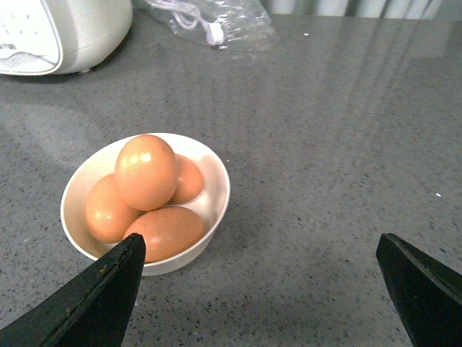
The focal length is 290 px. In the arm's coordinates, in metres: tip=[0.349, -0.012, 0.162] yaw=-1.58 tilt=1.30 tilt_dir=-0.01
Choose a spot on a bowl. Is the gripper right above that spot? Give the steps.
Bowl: at (209, 217)
Going straight down, the gripper lands at: (242, 339)
Offset right in the picture ~ -0.025 m
Offset up in the picture ~ 0.082 m
Picture right, in the arm's axes = (cos(yaw), sin(yaw)) = (cos(-1.58), sin(-1.58)) = (-0.009, -1.000)
Picture up, in the arm's axes = (-sin(yaw), cos(yaw)) = (1.000, -0.009)
Move = offset right * picture right + offset up * picture up = -0.025 * (-0.009, -1.000) + 0.082 * (1.000, -0.009) = (0.082, 0.024) m
Target = tip + move = (0.349, -0.012) + (0.082, 0.024) = (0.431, 0.012) m
Distance to move = sqrt(0.082**2 + 0.024**2) = 0.085 m
Lined up (within 0.02 m)? 0.085 >= 0.02, so no
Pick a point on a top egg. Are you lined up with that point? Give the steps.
Top egg: at (146, 171)
Going straight down, the gripper lands at: (242, 339)
Offset right in the picture ~ -0.061 m
Offset up in the picture ~ 0.072 m
Picture right, in the arm's axes = (cos(yaw), sin(yaw)) = (cos(-1.58), sin(-1.58)) = (-0.009, -1.000)
Picture up, in the arm's axes = (-sin(yaw), cos(yaw)) = (1.000, -0.009)
Move = offset right * picture right + offset up * picture up = -0.061 * (-0.009, -1.000) + 0.072 * (1.000, -0.009) = (0.073, 0.060) m
Target = tip + move = (0.349, -0.012) + (0.073, 0.060) = (0.422, 0.048) m
Distance to move = sqrt(0.073**2 + 0.060**2) = 0.094 m
Lined up (within 0.02 m)? 0.094 >= 0.02, so no
